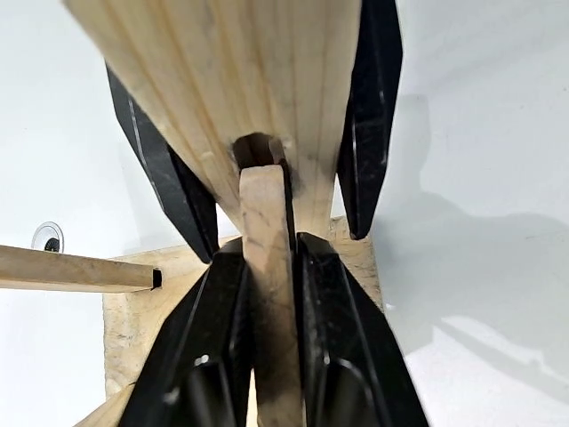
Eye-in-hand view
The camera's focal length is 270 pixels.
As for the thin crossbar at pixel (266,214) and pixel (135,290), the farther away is pixel (135,290).
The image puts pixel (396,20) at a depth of 6.3 centimetres.
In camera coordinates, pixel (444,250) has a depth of 17.0 centimetres.
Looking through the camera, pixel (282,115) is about 6.1 centimetres away.
